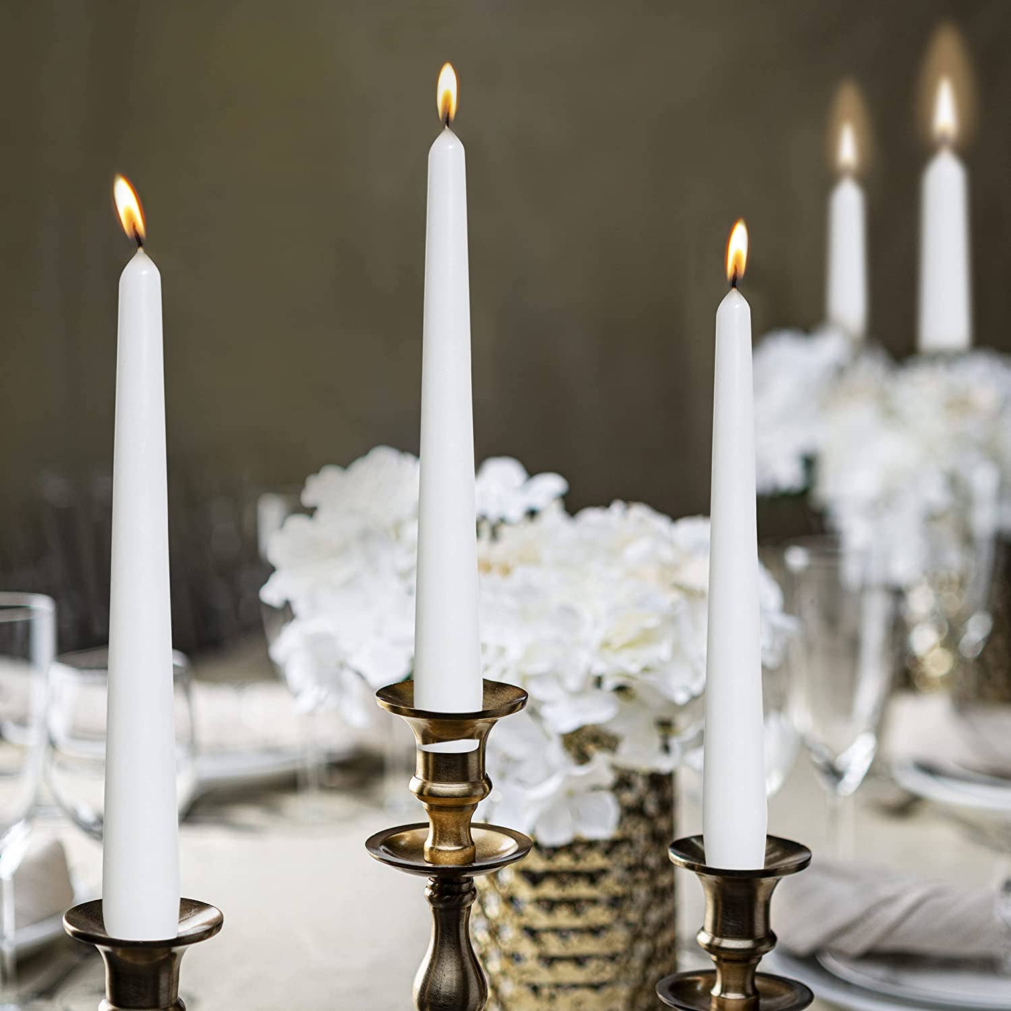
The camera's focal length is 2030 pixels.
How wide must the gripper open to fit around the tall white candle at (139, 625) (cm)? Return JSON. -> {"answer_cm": 2.0}
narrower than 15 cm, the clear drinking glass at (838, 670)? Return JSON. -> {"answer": true}
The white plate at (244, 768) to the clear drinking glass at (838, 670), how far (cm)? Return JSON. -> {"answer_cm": 47.7}
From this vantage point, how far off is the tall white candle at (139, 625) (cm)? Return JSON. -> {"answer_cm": 75.8}
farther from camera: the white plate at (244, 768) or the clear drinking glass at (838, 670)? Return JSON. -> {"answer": "white plate"}
